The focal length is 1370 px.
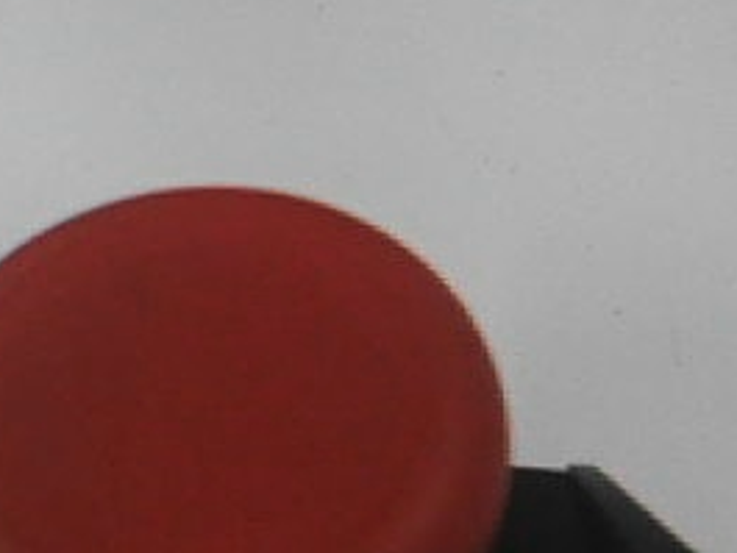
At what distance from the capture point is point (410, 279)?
0.324 ft

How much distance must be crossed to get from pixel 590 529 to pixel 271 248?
3.4 centimetres

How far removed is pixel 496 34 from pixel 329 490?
129 millimetres

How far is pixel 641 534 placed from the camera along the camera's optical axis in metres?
0.11

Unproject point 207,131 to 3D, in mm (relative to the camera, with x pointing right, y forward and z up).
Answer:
(-23, 191, 20)

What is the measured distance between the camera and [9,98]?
8.81 inches

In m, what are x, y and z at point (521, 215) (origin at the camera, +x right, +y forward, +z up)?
(0.019, 0.180, 0.008)

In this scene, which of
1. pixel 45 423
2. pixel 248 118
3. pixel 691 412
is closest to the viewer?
pixel 45 423

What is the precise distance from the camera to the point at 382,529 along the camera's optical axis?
8.5cm

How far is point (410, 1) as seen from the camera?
0.684 ft

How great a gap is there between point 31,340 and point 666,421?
10.2 cm

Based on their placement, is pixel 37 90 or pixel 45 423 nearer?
pixel 45 423

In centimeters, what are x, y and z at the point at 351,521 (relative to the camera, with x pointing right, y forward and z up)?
(-0.1, 8.5, -1.5)

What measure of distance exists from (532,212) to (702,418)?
3.6 centimetres

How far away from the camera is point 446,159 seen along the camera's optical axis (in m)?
0.19

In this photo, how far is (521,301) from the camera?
20.9 cm

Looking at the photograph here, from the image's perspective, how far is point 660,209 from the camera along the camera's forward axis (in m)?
0.18

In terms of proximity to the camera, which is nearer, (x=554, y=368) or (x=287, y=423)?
(x=287, y=423)

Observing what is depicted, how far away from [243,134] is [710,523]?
81 millimetres

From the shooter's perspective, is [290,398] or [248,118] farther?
[248,118]

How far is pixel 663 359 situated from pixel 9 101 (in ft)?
0.38

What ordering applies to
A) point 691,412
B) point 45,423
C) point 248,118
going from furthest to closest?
point 248,118, point 691,412, point 45,423

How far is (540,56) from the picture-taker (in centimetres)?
20.0
